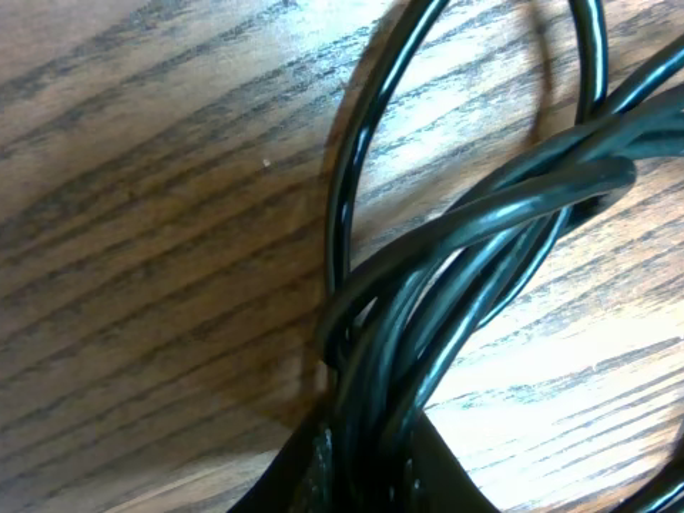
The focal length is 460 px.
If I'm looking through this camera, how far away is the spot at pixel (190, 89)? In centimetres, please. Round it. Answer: 8 centimetres
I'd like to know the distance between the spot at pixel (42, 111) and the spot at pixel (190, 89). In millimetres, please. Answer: 24 millimetres
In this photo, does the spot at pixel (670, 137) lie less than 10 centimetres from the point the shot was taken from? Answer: yes
